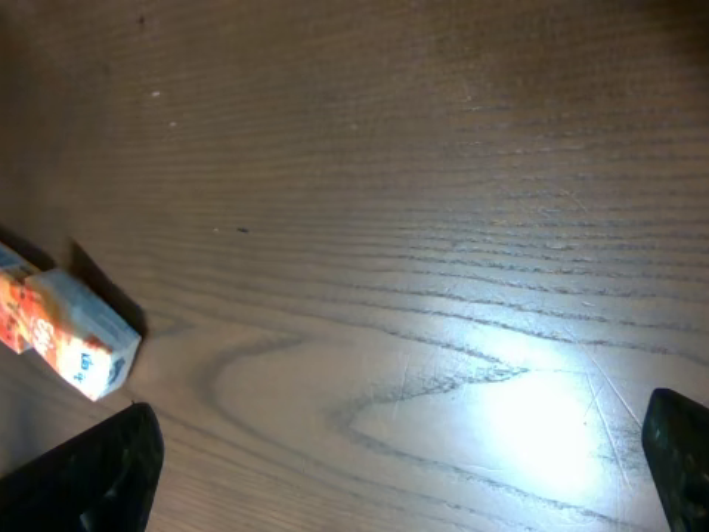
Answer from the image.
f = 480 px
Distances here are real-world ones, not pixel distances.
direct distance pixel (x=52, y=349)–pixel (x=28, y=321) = 2.6 cm.
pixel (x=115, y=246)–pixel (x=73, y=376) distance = 8.3 cm.
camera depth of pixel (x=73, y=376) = 30.4 cm.
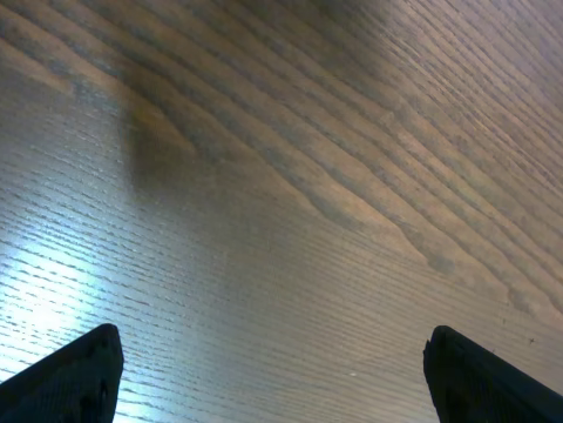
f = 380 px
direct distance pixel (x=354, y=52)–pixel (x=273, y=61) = 4.7 cm.
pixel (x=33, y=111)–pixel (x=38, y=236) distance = 5.6 cm.
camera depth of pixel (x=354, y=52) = 20.7 cm.
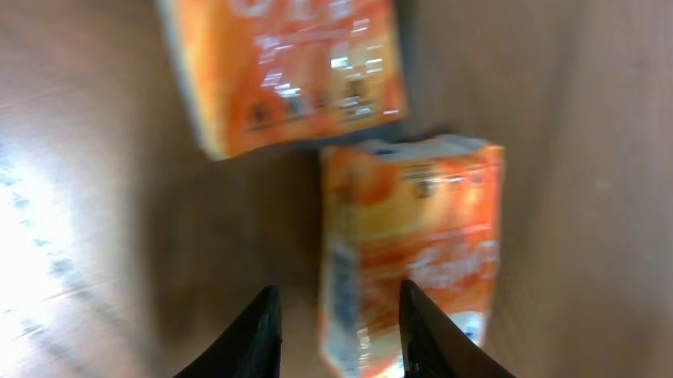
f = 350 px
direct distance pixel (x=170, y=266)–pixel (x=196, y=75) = 5.7 cm.
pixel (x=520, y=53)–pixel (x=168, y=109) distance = 14.0 cm.
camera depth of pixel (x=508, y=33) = 14.2 cm.
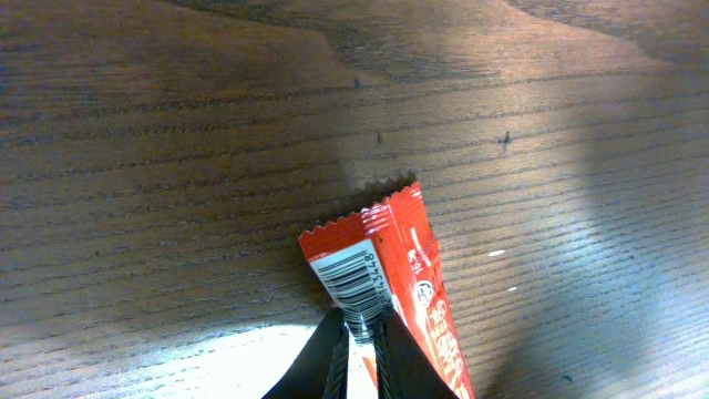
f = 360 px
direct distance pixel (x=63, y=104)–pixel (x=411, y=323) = 8.9 cm.
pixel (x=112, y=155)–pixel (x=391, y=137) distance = 6.0 cm.
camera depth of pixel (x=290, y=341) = 9.8 cm.
